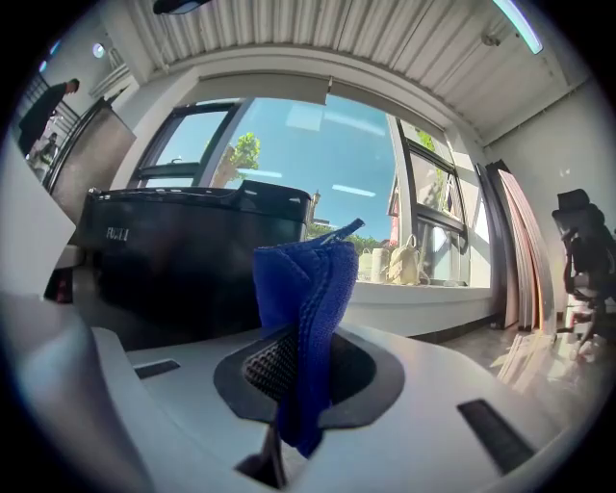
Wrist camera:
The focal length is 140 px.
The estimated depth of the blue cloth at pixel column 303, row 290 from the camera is 9.2 centimeters.
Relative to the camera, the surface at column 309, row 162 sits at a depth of 122.0 centimeters.
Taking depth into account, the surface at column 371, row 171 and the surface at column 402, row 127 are 76.8 centimeters apart.
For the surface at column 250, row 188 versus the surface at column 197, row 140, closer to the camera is the surface at column 250, row 188.
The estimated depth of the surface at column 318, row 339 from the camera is 8.1 centimeters.
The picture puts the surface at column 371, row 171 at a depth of 132.8 centimeters.
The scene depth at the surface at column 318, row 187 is 119.2 centimeters.
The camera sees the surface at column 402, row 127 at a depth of 122.9 centimeters.
